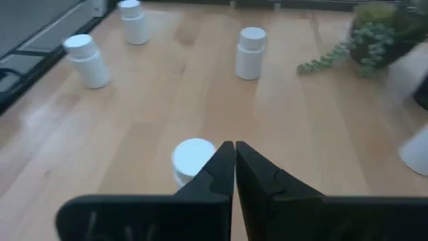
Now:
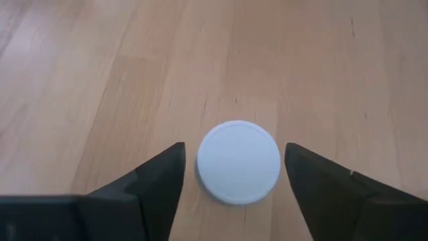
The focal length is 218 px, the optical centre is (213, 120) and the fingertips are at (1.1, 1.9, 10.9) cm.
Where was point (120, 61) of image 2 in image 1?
[134, 127]
